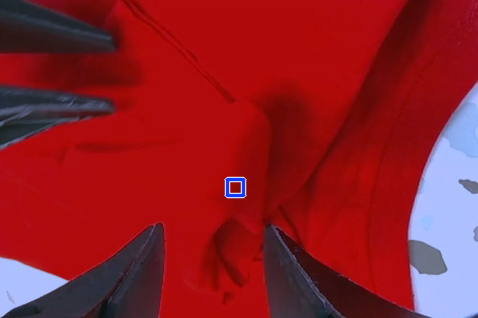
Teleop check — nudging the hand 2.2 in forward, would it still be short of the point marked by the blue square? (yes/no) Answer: No
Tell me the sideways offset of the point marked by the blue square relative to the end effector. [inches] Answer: right by 0.3
